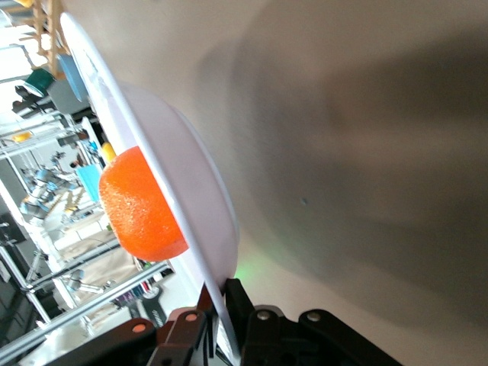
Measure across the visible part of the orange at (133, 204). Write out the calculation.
Real size ≈ 6.2 cm
Opposite edges: (112, 161), (161, 259)
Size in pixels = sqrt((161 - 112)^2 + (259 - 161)^2) = 110 px
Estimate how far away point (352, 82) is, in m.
0.15
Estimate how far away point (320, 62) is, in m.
0.17
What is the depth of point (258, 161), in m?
0.26
